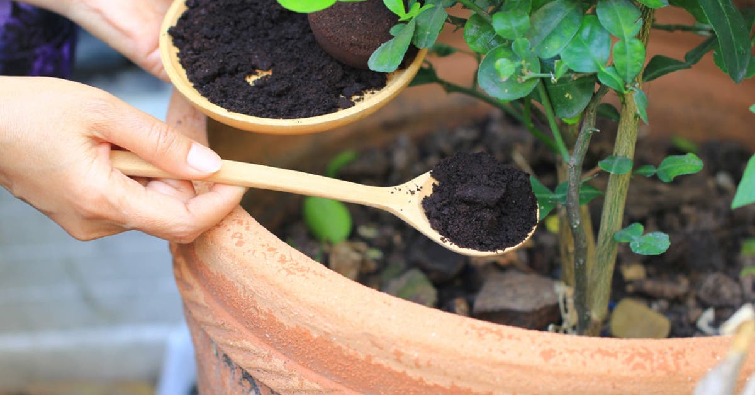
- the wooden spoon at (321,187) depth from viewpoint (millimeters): 463
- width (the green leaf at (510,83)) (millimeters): 25
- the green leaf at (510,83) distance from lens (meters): 0.415
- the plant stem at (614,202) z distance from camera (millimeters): 462
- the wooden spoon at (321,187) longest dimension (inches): 7.7
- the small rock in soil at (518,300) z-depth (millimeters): 536
